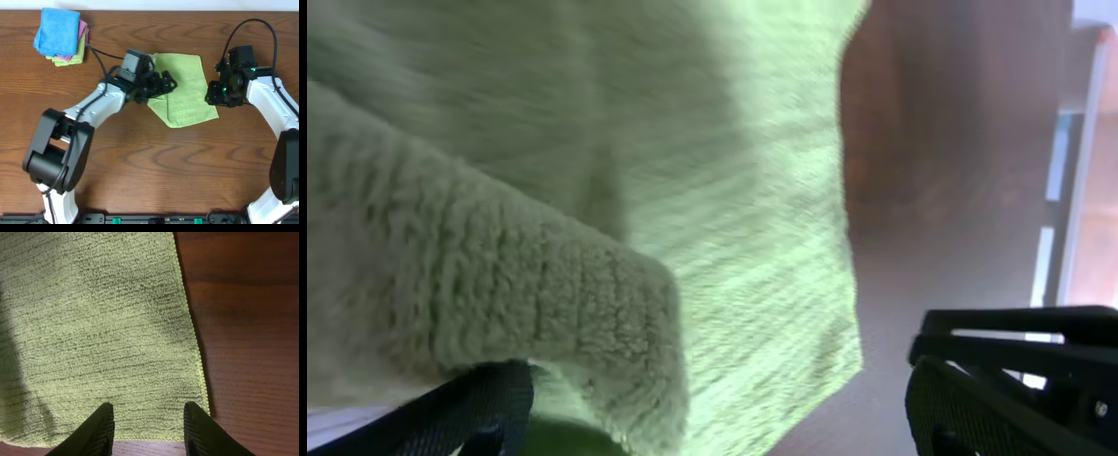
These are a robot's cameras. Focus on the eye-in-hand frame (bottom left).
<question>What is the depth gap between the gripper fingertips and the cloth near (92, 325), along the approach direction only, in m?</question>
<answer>Looks like 0.074 metres.</answer>
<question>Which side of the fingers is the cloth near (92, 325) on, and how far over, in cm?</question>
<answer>Something like 4.2 centimetres left.</answer>
